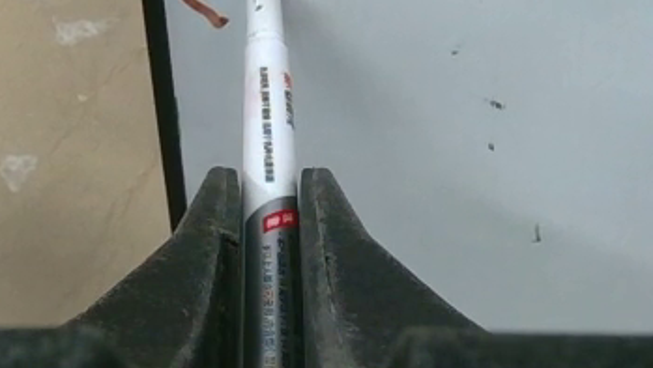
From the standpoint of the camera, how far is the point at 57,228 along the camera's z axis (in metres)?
0.336

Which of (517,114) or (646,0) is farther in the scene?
(517,114)

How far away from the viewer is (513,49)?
0.205m

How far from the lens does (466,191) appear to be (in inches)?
9.20

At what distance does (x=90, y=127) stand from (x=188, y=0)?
0.169 meters

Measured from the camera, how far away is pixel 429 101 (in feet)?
0.707

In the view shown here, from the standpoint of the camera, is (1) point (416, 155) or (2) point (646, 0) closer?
(2) point (646, 0)

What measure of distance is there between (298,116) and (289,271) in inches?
4.72

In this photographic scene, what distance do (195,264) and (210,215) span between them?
0.020 meters

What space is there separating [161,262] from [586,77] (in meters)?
0.145

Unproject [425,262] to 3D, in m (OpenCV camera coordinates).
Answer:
(0.029, 0.023, 0.250)

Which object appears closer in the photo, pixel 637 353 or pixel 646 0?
pixel 637 353

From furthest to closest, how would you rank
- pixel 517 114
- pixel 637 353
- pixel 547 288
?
pixel 547 288, pixel 517 114, pixel 637 353

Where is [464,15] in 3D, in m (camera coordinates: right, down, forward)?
(0.034, -0.042, 0.200)

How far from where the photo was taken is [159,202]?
341mm

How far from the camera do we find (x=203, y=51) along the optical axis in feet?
0.677

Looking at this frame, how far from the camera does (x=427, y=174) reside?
0.755 ft

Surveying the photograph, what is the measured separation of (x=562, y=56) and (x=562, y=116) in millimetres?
18

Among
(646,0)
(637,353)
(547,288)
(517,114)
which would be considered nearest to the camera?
(637,353)

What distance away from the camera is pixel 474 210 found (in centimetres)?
23.7

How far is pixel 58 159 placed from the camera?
0.345 meters

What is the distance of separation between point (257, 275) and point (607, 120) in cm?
14.9

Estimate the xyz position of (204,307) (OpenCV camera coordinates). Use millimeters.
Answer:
(-13, 13, 86)
